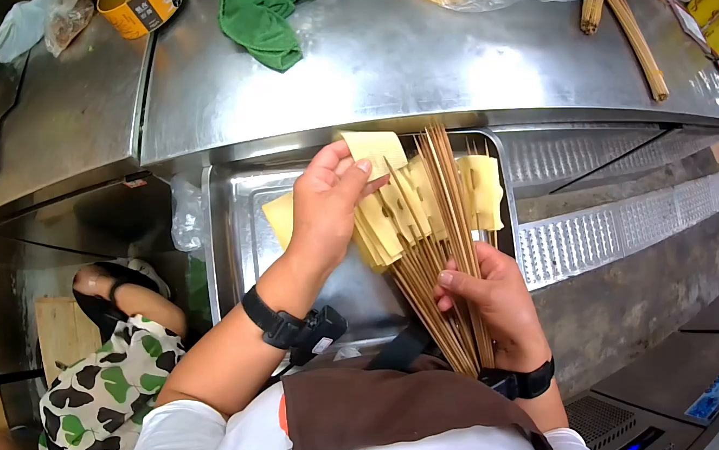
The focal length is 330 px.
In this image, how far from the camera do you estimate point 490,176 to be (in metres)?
0.38

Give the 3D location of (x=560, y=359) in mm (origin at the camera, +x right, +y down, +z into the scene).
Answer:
(823, 545, 1093)

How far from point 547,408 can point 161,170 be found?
0.57 meters

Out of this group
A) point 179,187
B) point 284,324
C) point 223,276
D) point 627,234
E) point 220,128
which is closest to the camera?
point 284,324

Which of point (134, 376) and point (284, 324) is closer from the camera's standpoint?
point (284, 324)

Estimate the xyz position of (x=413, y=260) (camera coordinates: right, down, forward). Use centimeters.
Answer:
(6.1, 4.0, 37.1)

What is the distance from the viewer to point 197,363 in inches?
10.57

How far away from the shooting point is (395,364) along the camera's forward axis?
32.4cm

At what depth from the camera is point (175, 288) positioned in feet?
3.55

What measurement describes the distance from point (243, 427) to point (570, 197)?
139.7cm

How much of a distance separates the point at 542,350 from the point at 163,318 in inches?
20.88

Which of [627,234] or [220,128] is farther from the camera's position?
[627,234]

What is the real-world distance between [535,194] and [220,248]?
1199 millimetres

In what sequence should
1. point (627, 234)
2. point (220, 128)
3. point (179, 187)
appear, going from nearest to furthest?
point (220, 128) < point (179, 187) < point (627, 234)

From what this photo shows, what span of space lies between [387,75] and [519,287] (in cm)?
26.5

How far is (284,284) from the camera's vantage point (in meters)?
0.28

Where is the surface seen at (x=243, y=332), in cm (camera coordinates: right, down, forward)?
(-10.5, 9.9, 28.1)

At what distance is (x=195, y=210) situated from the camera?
0.38 metres

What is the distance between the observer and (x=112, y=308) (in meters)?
0.48

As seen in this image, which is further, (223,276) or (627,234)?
(627,234)

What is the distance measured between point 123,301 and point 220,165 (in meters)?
0.33

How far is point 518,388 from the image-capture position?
0.993 ft

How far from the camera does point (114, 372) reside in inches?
12.57
